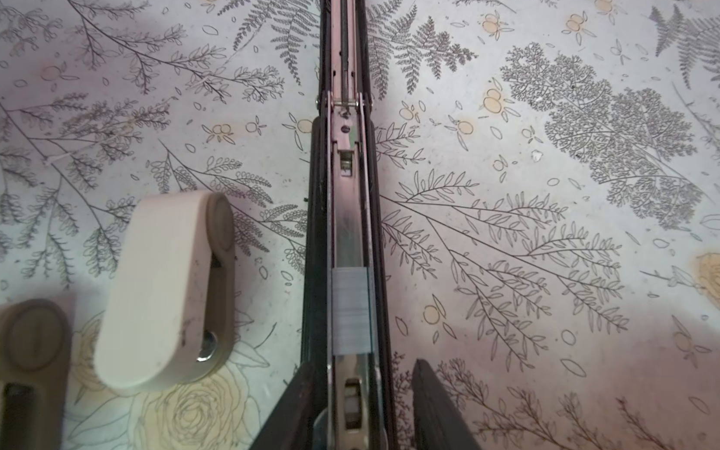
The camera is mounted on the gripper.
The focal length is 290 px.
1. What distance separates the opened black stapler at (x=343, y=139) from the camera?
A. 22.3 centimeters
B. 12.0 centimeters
B. 12.0 centimeters
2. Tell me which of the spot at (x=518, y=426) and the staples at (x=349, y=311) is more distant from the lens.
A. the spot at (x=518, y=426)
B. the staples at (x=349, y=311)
A. the spot at (x=518, y=426)
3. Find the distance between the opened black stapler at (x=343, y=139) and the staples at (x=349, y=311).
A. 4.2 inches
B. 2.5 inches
B. 2.5 inches
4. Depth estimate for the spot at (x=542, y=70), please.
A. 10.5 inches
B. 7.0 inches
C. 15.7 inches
B. 7.0 inches
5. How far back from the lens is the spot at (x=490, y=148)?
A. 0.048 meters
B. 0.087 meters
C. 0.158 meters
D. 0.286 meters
C. 0.158 meters
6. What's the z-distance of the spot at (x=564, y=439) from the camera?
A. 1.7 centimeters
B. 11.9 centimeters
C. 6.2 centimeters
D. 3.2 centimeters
B. 11.9 centimeters
